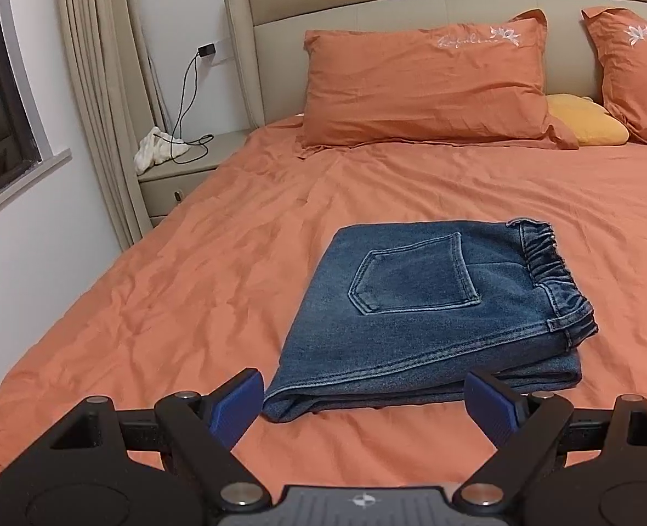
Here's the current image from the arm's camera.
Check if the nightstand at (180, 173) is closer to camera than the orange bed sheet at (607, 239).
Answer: nope
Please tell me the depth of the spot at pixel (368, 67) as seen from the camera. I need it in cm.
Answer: approximately 95 cm
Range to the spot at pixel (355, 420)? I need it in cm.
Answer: approximately 36 cm
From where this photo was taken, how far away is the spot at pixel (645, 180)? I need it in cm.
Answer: approximately 60 cm
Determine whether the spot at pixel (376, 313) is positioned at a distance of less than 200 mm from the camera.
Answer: nope
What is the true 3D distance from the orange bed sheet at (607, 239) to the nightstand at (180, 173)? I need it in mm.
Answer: approximately 1263 mm
